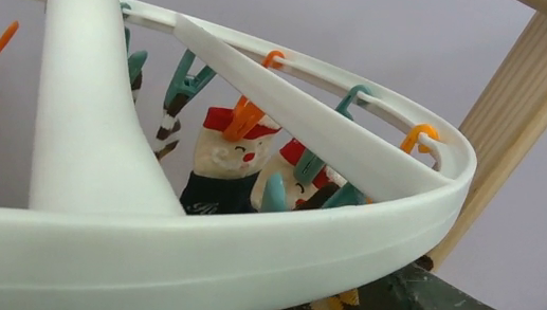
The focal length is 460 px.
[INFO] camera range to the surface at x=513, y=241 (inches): 25.8
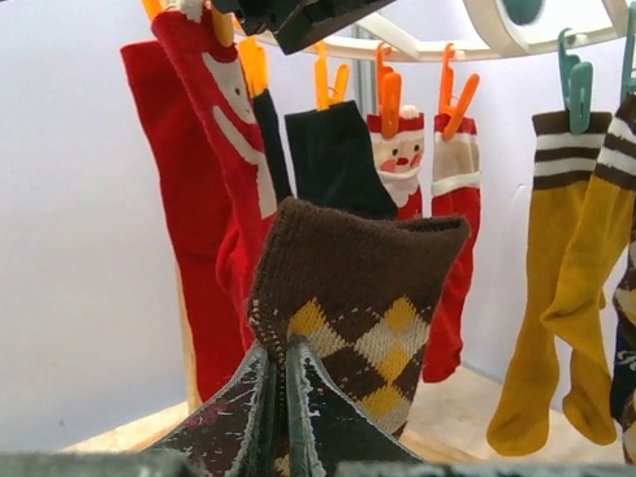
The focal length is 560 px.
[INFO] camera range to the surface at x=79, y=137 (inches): 25.6
